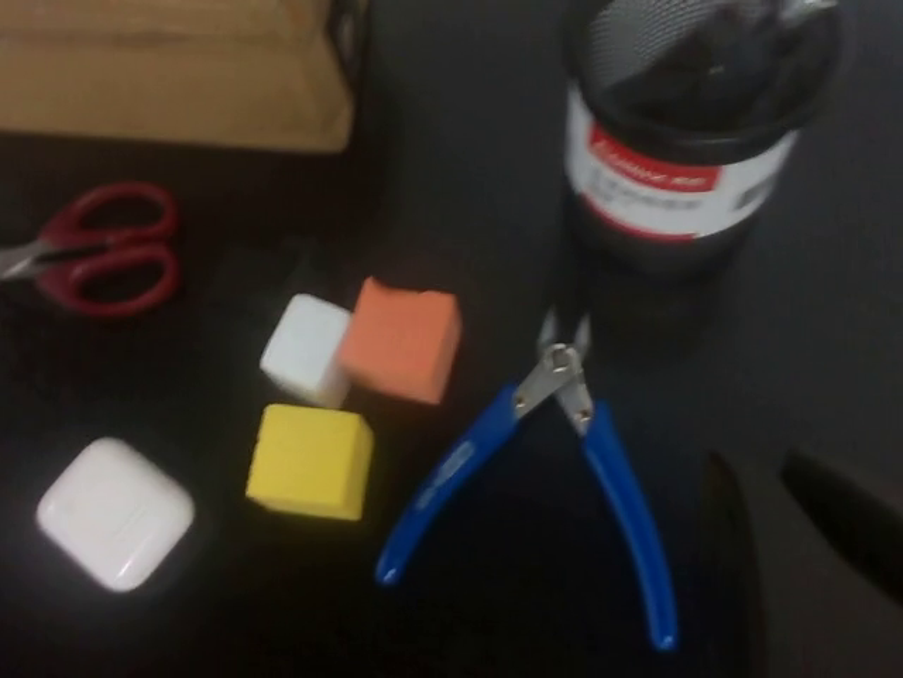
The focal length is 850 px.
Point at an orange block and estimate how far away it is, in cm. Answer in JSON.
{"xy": [400, 346], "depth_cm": 31.4}
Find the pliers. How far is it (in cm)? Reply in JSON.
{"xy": [556, 377], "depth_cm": 33.3}
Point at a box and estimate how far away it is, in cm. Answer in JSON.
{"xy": [243, 74], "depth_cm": 33.9}
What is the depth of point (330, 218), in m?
0.378
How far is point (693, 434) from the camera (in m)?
0.326
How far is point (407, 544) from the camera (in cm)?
31.5
